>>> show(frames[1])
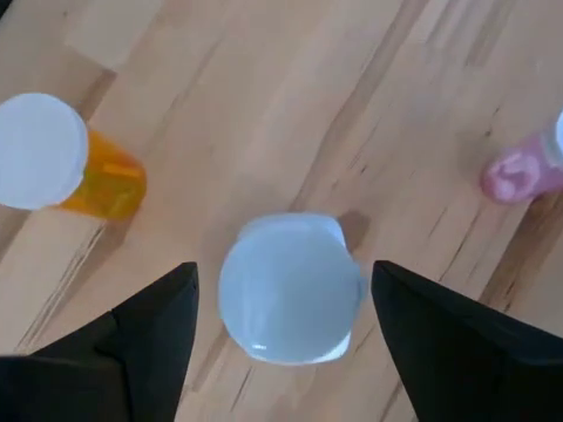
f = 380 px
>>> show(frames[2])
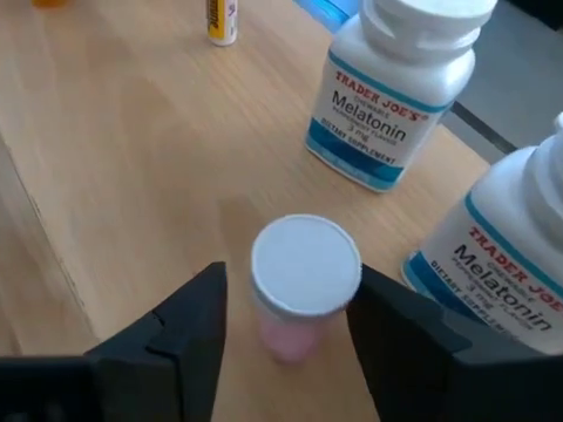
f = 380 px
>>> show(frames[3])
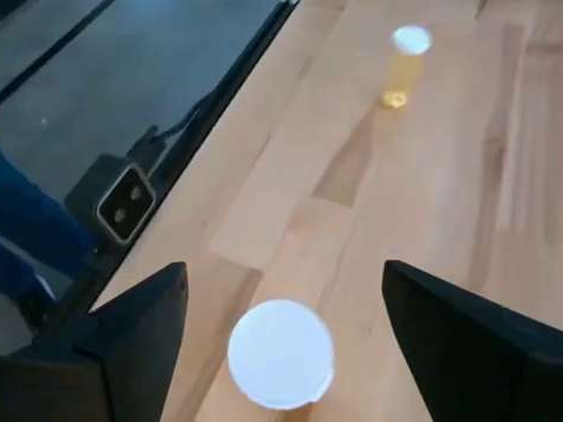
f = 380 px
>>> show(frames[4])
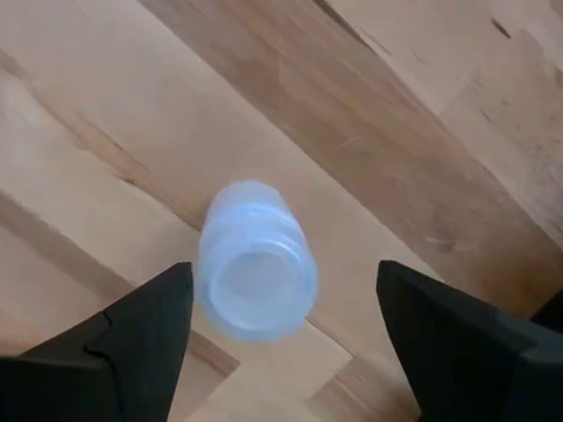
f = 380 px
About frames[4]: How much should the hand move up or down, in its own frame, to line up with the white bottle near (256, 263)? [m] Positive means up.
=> 0.009
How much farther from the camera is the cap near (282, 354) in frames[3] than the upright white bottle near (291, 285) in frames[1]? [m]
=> 0.059
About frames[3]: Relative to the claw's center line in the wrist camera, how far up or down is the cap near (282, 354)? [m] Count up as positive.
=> -0.056
